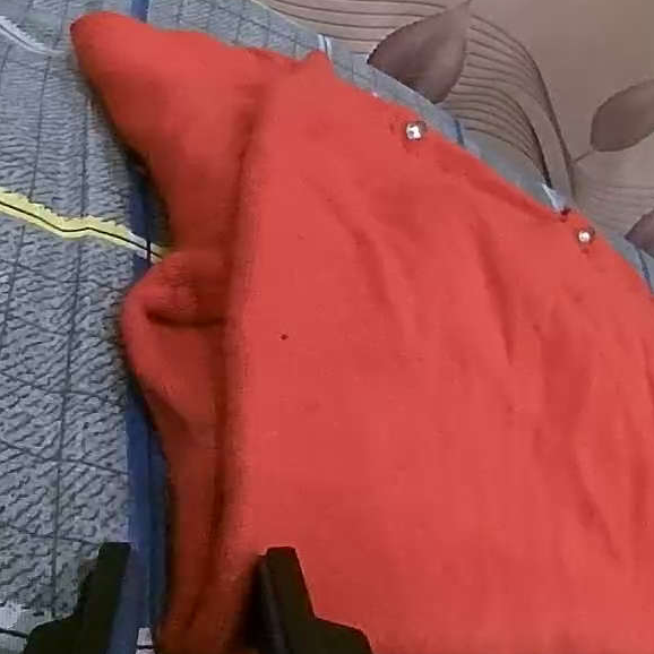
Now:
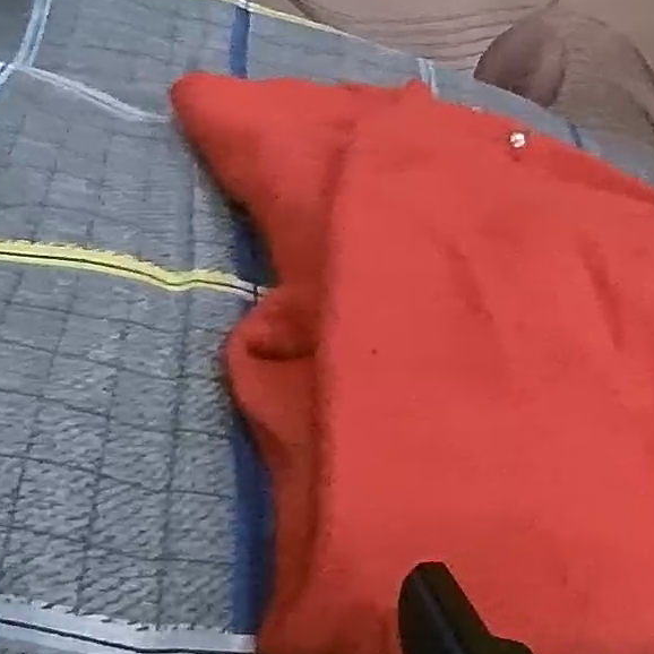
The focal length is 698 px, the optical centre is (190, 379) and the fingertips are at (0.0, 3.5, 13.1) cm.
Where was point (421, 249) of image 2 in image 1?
[329, 230]
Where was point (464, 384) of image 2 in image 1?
[369, 374]
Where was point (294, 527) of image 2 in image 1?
[197, 511]
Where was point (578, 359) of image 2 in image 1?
[474, 360]
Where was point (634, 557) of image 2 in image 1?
[520, 559]
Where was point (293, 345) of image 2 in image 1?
[193, 313]
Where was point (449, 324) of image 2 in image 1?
[356, 311]
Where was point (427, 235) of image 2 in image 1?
[334, 216]
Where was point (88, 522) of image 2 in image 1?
out of view
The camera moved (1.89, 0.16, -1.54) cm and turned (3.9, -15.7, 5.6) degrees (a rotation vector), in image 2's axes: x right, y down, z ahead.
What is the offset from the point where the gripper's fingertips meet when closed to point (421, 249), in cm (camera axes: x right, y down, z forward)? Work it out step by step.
In image 1: (329, 230)
Lens distortion: too large to triangulate
Estimated depth ≈ 18.5 cm
Right of the camera ≈ 6.5 cm
Down from the camera ≈ -3.6 cm
From the fingertips = (right, down, depth) - fingertips = (6.5, -3.6, 18.5) - (0.0, 3.5, 13.1) = (6.5, -7.1, 5.4) cm
Between the fingers? no
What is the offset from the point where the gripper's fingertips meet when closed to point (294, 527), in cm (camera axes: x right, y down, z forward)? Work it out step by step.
In image 1: (197, 511)
Lens distortion: small
With the camera's turn undone = (197, 511) rotated by (-3.9, 15.7, -5.6) degrees = (412, 557)
Parallax in x = 412 - 294 = 118 px
Pixels from centre = 412 - 190 = 222 px
Depth = (focal length * move right - pixels from centre * move ahead) / parallax = (698 * 1.89 - 222 * (-1.54)) / 118 = (1319.22 - (-341.88)) / 118 = 1661.1 / 118 = 14.1 cm
Right of the camera = (x - centre x) * depth / focal length = (294 - 190) * 14.1 / 698 = 2.1 cm
Down from the camera = (y - centre y) * depth / focal length = (527 - 379) * 14.1 / 698 = 3.0 cm
From the fingertips = (right, down, depth) - fingertips = (2.1, 3.0, 14.1) - (0.0, 3.5, 13.1) = (2.1, -0.5, 1.0) cm
Between the fingers? maybe
